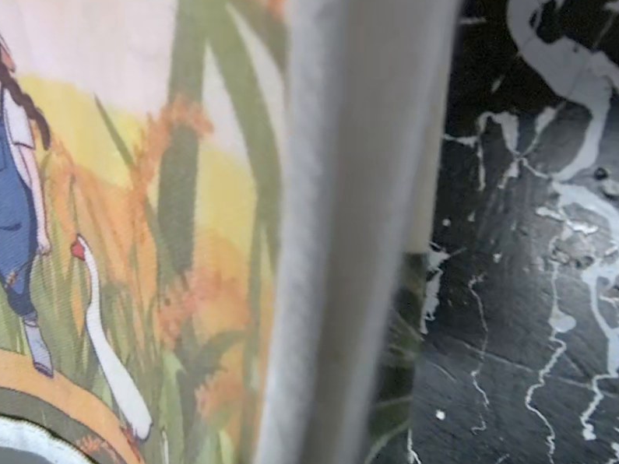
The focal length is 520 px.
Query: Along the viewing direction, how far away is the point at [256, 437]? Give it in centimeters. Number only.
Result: 8.3
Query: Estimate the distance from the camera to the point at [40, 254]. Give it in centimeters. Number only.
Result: 19.0
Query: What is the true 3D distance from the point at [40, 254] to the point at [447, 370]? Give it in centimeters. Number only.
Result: 15.5
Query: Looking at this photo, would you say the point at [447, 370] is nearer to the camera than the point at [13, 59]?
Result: no
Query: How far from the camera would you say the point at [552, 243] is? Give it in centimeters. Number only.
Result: 16.1
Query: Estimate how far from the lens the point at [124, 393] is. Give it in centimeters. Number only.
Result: 18.6
